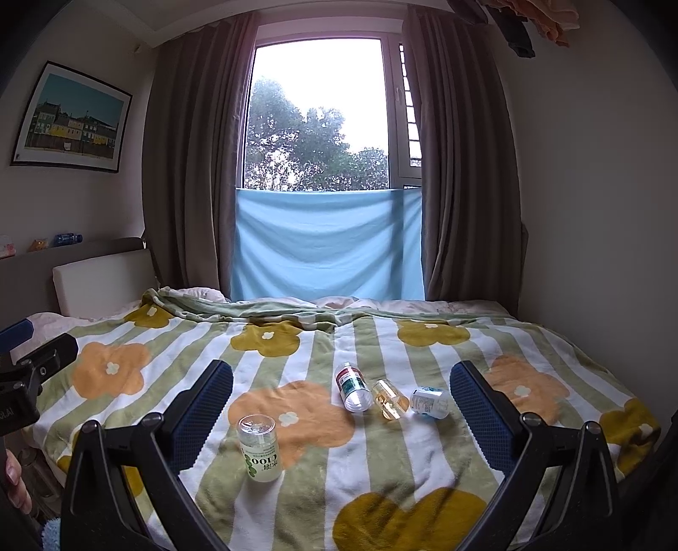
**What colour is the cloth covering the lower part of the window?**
Light blue

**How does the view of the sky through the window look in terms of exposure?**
The sky is overexposed and looks almost pure white.

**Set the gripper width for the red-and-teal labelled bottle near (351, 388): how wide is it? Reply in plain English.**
roughly 0.057 m

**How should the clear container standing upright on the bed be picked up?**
Grip its sides gently, keeping it upright

